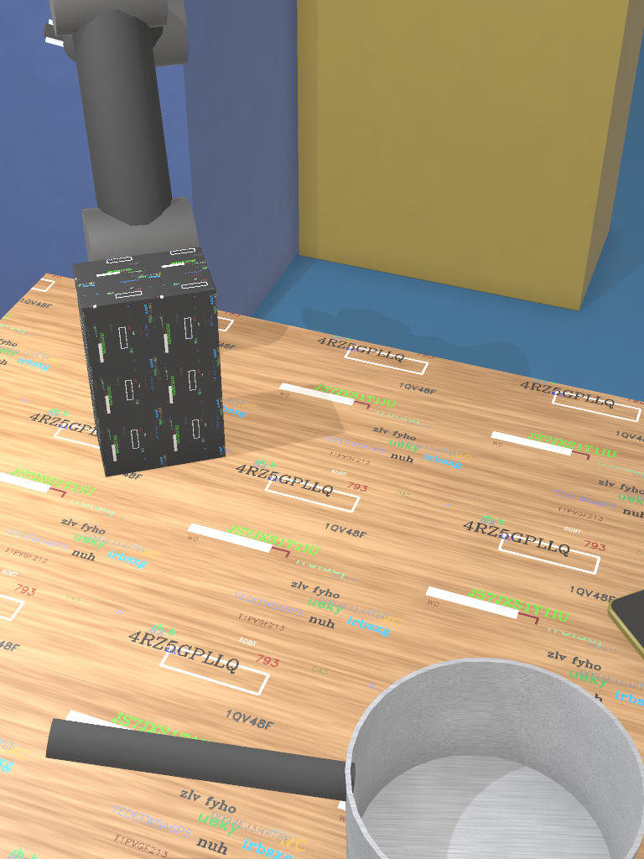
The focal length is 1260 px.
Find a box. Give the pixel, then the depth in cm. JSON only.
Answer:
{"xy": [152, 359], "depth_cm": 98.3}

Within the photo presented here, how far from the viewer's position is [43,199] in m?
2.053

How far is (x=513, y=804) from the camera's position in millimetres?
800

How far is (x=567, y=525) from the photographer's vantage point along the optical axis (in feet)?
3.292

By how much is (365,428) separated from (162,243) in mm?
237

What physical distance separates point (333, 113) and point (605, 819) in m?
1.708

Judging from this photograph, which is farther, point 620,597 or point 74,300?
point 74,300

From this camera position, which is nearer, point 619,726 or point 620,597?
point 619,726

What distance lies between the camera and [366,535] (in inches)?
39.12

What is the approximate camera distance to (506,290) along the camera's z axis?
237.0cm

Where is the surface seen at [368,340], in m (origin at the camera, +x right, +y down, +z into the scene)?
(0.084, -0.159, 2.270)

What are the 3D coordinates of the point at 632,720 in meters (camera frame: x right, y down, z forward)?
(0.211, 0.197, 0.857)

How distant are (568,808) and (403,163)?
5.414 feet

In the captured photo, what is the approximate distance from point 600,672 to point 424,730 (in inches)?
6.21

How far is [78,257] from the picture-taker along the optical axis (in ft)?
6.896

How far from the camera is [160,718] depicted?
856 millimetres

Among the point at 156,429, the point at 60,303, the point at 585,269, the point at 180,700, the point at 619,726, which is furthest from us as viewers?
the point at 585,269

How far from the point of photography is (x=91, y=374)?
0.977 metres
